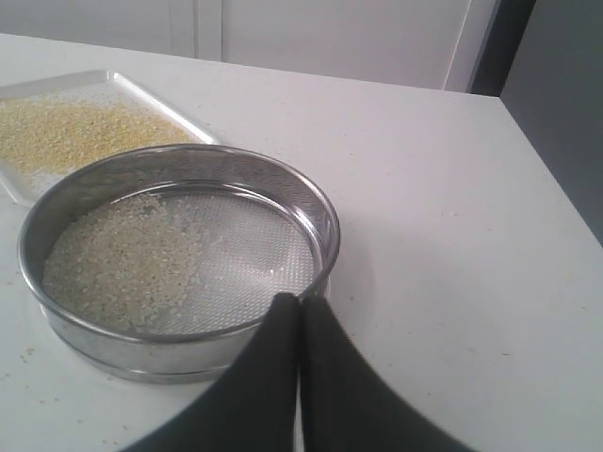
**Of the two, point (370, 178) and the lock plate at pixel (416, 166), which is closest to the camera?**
not in frame

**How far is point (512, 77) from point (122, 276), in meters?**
0.795 m

